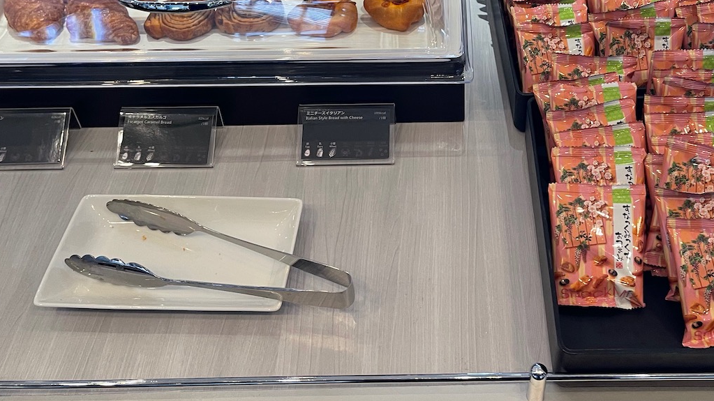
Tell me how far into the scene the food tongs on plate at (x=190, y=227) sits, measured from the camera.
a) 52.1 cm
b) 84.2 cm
b
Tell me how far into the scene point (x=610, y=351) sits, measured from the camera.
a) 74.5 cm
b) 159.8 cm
a
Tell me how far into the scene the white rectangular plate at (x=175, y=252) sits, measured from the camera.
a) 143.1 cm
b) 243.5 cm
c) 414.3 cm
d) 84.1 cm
d
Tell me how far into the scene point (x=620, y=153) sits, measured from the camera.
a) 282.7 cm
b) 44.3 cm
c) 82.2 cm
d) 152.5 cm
c
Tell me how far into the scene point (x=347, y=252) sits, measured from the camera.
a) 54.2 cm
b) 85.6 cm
b
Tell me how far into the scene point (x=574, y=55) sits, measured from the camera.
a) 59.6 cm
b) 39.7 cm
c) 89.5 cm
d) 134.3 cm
c
